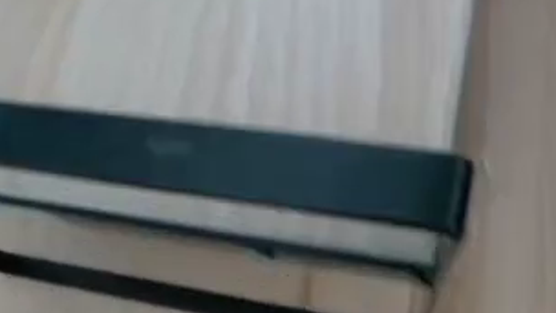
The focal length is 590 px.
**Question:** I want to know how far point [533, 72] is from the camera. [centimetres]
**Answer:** Roughly 28.1 centimetres.

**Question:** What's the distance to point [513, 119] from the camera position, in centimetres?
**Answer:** Maybe 27.4 centimetres.

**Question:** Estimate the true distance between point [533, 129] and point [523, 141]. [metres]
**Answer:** roughly 0.007 metres

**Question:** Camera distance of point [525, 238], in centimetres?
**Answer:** Maybe 25.1 centimetres.

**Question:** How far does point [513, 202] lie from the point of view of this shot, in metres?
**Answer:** Roughly 0.258 metres.

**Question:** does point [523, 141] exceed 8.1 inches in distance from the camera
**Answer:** Yep.

